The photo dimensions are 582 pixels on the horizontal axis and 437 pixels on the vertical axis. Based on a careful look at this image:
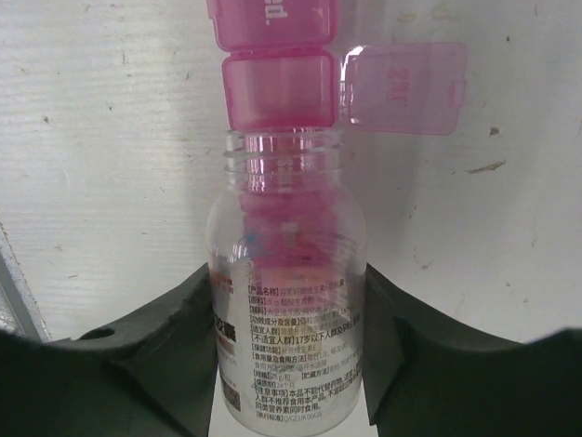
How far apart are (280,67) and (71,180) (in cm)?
11.4

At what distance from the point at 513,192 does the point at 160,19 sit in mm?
166

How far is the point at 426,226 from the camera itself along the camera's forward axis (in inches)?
6.84

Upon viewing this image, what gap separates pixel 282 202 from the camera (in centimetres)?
9.6

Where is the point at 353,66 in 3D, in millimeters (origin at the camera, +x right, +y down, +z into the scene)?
(21, -52, 123)

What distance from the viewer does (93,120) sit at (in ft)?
0.505

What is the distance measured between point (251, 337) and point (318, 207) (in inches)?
1.63

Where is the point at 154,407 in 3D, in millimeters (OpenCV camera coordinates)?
(-27, 37, 70)

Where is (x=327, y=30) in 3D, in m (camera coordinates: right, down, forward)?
(0.012, -0.060, 0.115)

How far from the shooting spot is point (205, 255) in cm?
18.4

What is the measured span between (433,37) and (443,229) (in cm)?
8.5

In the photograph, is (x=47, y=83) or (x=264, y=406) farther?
(x=47, y=83)

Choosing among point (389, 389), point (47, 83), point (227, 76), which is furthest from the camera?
point (47, 83)

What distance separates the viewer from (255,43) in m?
0.113

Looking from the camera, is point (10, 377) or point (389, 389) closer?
point (10, 377)

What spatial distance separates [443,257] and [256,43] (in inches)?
5.26

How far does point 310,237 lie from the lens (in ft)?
0.317

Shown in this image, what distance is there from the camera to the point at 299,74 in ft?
0.403

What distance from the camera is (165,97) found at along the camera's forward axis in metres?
0.149

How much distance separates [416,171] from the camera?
16.1 centimetres

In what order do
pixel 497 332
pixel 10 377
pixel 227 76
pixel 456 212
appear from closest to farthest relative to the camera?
pixel 10 377 < pixel 227 76 < pixel 456 212 < pixel 497 332

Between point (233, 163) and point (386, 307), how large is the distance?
0.056 m

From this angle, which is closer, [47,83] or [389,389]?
[389,389]
